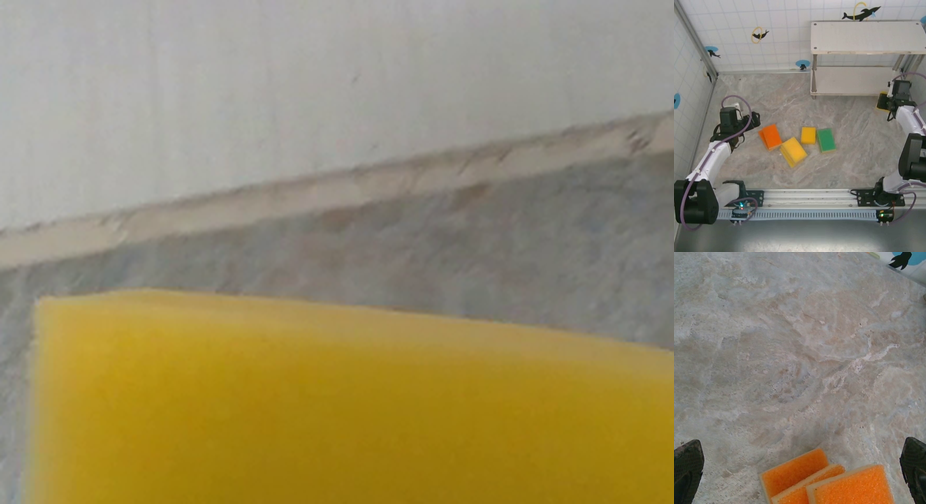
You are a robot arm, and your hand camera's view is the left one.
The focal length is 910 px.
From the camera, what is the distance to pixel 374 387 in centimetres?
7.7

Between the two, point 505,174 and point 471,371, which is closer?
point 471,371

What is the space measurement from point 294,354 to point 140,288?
0.604 feet

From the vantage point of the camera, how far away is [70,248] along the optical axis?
0.656 ft

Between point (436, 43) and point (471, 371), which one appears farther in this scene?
point (436, 43)

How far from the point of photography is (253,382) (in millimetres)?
78

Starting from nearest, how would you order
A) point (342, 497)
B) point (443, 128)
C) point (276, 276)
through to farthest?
point (342, 497) < point (443, 128) < point (276, 276)

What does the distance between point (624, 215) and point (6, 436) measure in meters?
0.176

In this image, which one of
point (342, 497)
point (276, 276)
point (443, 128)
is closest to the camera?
point (342, 497)

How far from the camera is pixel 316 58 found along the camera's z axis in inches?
7.83

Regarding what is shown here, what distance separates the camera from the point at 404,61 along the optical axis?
0.196m

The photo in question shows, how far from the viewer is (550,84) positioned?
0.620ft

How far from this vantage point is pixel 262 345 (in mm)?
78

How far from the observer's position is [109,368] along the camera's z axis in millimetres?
79

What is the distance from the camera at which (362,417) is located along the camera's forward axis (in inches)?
3.04

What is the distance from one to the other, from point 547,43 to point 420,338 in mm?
131

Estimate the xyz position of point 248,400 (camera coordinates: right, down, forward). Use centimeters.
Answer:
(-0.7, 1.3, 7.8)

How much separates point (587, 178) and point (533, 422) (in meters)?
0.185

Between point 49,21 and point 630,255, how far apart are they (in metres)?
0.155

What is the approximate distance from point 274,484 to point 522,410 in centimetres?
2.2

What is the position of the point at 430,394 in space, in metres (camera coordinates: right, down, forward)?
(0.008, 0.012, 0.077)

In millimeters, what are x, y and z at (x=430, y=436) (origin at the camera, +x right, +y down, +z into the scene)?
(8, 16, 77)

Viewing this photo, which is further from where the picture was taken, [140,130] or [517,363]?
[140,130]
